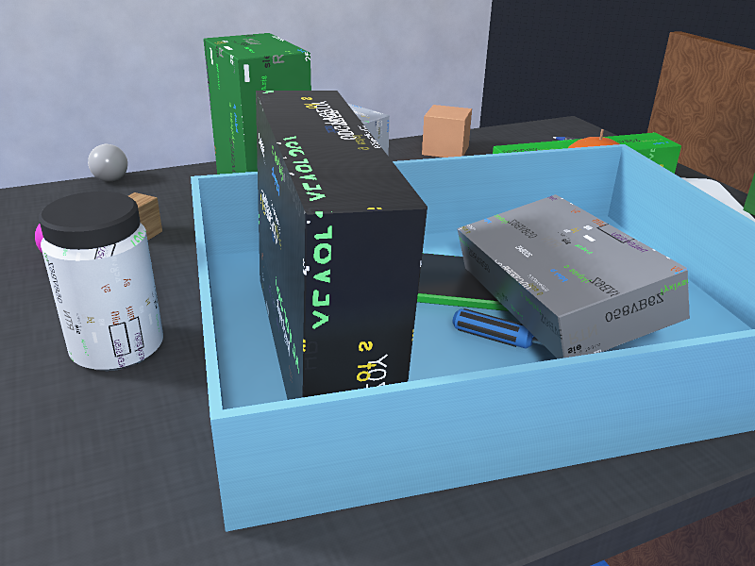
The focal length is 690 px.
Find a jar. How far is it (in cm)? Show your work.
Position in the image: (101, 279)
Edge pixels: (85, 193), (115, 369)
Span in the image = √((115 - 85)² + (369 - 193)²) = 179 px
Physical span ≈ 11.7 cm
Depth = focal length · physical span / span in the image = 690 · 11.7 / 179 = 45.1 cm
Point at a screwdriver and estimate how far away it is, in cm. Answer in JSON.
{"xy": [494, 328], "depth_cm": 48.6}
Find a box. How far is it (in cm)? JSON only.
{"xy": [334, 245], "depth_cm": 32.1}
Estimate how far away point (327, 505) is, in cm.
36.0
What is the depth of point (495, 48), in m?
3.473
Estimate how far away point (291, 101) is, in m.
0.464
